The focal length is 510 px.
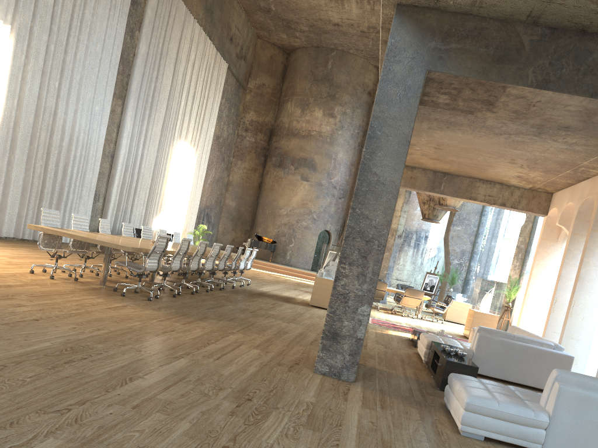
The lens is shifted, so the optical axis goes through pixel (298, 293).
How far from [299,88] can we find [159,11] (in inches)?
450

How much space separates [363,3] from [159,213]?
11832 mm

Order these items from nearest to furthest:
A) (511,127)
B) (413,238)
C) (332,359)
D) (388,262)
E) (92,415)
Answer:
1. (92,415)
2. (332,359)
3. (511,127)
4. (388,262)
5. (413,238)

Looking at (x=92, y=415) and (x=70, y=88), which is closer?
(x=92, y=415)

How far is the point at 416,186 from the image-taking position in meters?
12.7

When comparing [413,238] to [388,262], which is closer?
[388,262]

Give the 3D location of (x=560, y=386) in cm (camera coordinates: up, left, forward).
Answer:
(-76, -214, 420)

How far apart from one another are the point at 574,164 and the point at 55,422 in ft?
31.7

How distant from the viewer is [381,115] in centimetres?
522

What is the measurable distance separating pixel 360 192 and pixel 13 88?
9.52 metres

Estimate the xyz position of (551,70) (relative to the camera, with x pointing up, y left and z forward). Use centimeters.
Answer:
(215, -244, 496)

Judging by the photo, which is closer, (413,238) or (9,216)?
(9,216)

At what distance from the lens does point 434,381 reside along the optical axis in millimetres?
6430

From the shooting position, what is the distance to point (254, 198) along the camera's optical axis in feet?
93.1

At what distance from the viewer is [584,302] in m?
9.56

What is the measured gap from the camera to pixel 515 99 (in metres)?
5.38

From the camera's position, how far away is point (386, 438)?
3832 mm

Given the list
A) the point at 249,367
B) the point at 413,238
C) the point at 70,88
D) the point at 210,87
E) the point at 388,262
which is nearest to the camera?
the point at 249,367

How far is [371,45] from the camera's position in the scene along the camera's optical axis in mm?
24527

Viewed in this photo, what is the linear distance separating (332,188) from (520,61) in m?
22.0

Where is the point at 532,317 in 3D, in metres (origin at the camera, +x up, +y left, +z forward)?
(-0.59, -5.67, 12.47)

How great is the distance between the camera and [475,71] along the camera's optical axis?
506cm

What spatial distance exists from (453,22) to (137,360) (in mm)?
4427
